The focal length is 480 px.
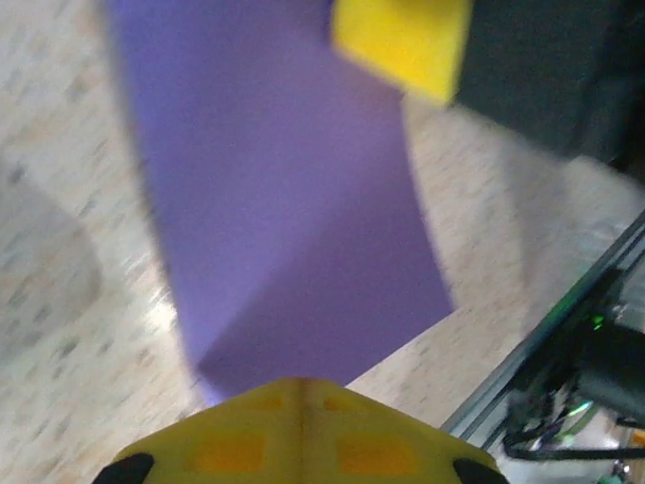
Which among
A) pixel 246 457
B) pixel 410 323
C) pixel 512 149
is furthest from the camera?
pixel 512 149

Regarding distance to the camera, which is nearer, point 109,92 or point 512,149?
point 109,92

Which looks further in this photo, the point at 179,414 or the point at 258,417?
the point at 179,414

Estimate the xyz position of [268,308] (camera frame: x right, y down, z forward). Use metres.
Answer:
(-0.016, 0.019, 0.139)

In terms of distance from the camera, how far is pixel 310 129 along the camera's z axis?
13.4 centimetres

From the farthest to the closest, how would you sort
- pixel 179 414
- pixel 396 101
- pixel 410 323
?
pixel 410 323 > pixel 396 101 > pixel 179 414

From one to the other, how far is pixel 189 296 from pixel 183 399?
2.9 centimetres

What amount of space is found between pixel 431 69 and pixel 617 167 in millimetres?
57

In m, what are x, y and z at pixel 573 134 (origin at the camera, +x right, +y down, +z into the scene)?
(0.058, -0.025, 0.113)

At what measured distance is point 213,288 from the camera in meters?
0.123

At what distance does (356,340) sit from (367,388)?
0.026 m

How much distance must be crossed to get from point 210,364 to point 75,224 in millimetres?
54

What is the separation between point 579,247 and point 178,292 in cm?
32.0

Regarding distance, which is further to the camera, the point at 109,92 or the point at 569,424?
the point at 569,424

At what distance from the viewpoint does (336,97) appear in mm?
138

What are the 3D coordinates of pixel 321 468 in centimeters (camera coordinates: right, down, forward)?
(0.0, 2.9, 6.2)

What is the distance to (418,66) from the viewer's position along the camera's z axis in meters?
0.115

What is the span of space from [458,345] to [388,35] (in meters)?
0.168

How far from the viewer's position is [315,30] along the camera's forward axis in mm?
126

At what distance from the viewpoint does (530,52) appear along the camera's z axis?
106 millimetres

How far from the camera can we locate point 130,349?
110 millimetres

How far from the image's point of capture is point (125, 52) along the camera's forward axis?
3.63 inches

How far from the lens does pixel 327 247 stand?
0.496ft
